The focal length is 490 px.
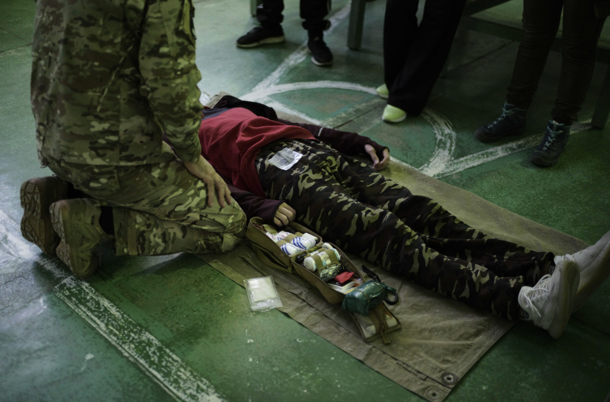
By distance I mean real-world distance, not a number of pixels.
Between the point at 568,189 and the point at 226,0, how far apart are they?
378cm

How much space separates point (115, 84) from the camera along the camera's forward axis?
1493mm

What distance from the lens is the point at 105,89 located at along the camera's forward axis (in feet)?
4.87

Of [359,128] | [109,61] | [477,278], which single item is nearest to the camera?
[109,61]

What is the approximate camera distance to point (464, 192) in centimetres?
241

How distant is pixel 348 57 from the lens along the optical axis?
3.91m

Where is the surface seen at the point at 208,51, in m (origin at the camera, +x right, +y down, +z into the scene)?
(-0.76, -1.18, 3.87)

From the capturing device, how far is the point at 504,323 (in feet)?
5.65

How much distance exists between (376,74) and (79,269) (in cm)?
259

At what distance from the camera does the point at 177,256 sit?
2.00 meters

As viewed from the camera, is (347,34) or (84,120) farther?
(347,34)

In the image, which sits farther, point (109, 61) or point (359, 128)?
point (359, 128)

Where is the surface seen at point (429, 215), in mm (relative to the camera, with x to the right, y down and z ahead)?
(502, 59, 1978)

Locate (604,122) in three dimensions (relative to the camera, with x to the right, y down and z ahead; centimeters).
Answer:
(184, -48, 301)

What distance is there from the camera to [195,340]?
1.65m

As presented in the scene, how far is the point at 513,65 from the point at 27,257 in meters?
3.59

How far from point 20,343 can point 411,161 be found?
2.00 m

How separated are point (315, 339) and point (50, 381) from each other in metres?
0.84

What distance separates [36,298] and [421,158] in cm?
198

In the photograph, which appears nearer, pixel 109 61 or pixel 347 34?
pixel 109 61

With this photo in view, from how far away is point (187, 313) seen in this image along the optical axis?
174 cm

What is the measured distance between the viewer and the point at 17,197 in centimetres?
224

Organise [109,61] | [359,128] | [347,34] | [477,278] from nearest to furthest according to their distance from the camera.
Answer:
1. [109,61]
2. [477,278]
3. [359,128]
4. [347,34]
